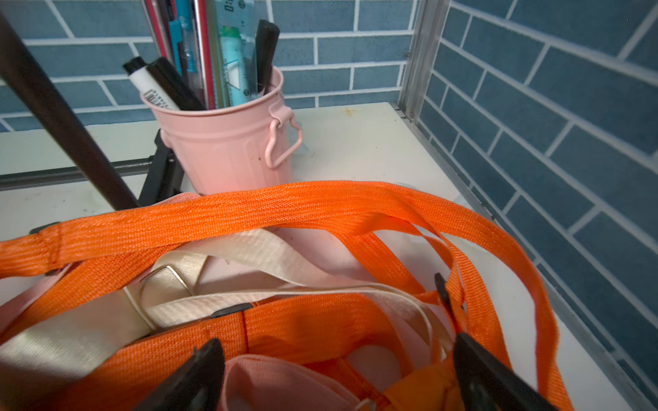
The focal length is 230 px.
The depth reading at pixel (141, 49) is thirteen inches.
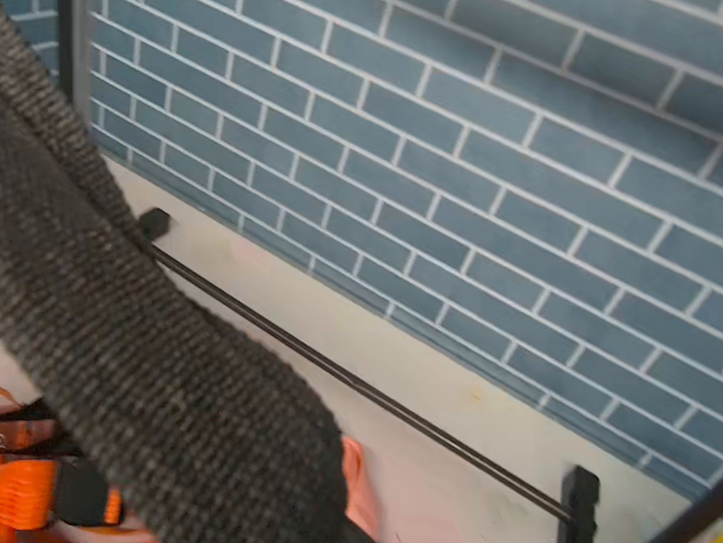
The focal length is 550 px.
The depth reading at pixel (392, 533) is twenty-one inches.
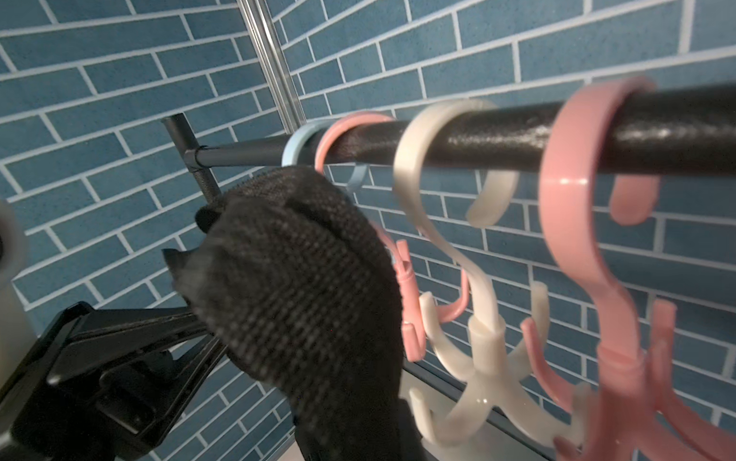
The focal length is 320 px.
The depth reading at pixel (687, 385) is thirteen inches.
